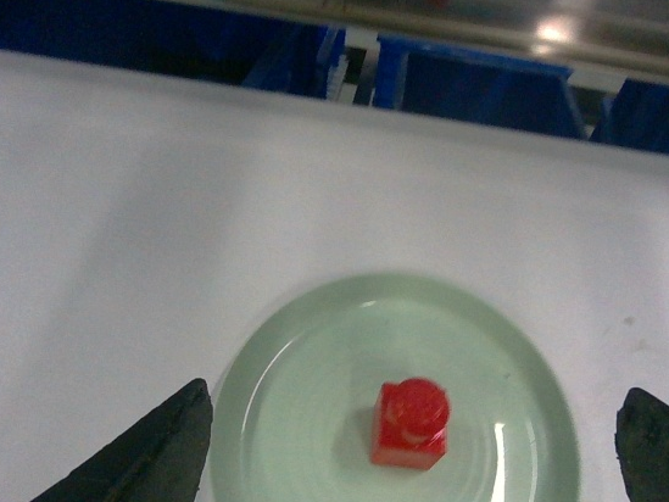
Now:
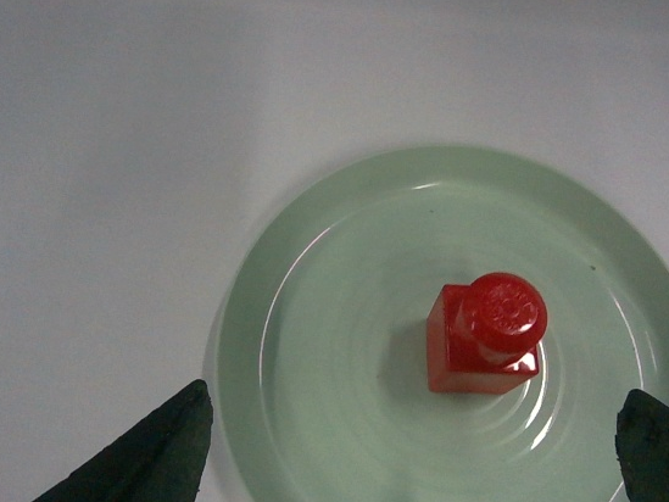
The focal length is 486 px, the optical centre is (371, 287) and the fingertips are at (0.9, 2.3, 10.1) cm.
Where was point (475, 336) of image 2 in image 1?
[400, 422]
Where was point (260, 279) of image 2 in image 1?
[248, 366]
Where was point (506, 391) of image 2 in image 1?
[427, 468]
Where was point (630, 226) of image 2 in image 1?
[534, 345]
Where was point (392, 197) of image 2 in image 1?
[357, 309]
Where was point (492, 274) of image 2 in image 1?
[415, 377]
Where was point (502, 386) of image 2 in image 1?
[422, 463]
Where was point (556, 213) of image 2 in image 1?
[481, 331]
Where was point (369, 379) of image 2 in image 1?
[325, 451]
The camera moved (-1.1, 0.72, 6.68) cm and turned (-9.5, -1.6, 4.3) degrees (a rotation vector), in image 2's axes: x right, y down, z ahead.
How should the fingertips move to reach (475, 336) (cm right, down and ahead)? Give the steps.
Same point in image 1: (400, 422)
Lens distortion: small
Without the rotation = (400, 422) rotated by (9.5, 1.6, -4.3) degrees = (419, 336)
Parallax in x = 419 − 475 = -56 px
Pixels from centre = 419 − 371 = 48 px
Depth = (focal length × move right − pixels from centre × move ahead) ÷ parallax = (486 × (-1.1) − 48 × 6.68) ÷ (-56) = (-534.6 − 320.64) ÷ (-56) = -855.24 ÷ (-56) = 15.3 cm
Right of the camera = (x − centre x) × depth ÷ focal length = (475 − 371) × 15.3 ÷ 486 = 3.3 cm
Down from the camera = (y − centre y) × depth ÷ focal length = (336 − 287) × 15.3 ÷ 486 = 1.5 cm
Offset = (right, down, depth) − fingertips = (3.3, 1.5, 15.3) − (0.9, 2.3, 10.1) = (2.4, -0.8, 5.2) cm
Between the fingers? no
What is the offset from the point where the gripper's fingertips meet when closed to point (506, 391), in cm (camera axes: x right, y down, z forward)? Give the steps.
Same point in image 1: (427, 468)
Lens distortion: small
Without the rotation = (427, 468) rotated by (9.5, 1.6, -4.3) degrees = (448, 376)
Parallax in x = 448 − 506 = -58 px
Pixels from centre = 448 − 371 = 77 px
Depth = (focal length × move right − pixels from centre × move ahead) ÷ parallax = (486 × (-1.1) − 77 × 6.68) ÷ (-58) = (-534.6 − 514.36) ÷ (-58) = -1048.96 ÷ (-58) = 18.1 cm
Right of the camera = (x − centre x) × depth ÷ focal length = (506 − 371) × 18.1 ÷ 486 = 5.0 cm
Down from the camera = (y − centre y) × depth ÷ focal length = (391 − 287) × 18.1 ÷ 486 = 3.9 cm
Offset = (right, down, depth) − fingertips = (5.0, 3.9, 18.1) − (0.9, 2.3, 10.1) = (4.1, 1.6, 8.0) cm
Between the fingers? no
